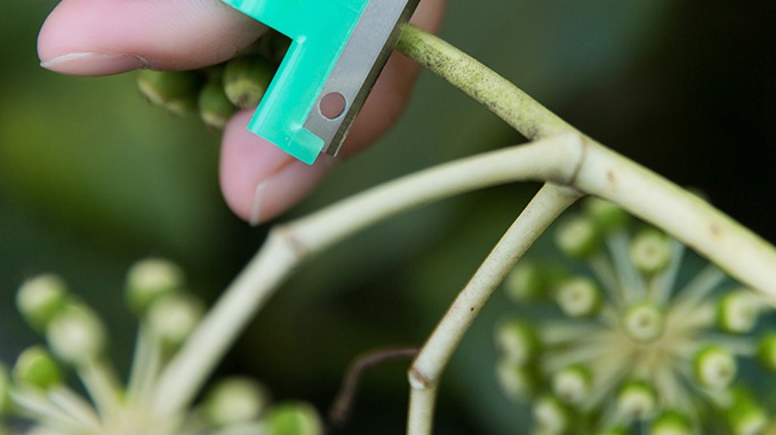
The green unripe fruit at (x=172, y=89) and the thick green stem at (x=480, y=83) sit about 6 centimeters from each other.
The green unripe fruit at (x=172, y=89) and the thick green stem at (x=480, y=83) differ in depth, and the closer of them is the thick green stem.
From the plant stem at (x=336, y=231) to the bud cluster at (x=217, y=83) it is 4 centimeters.
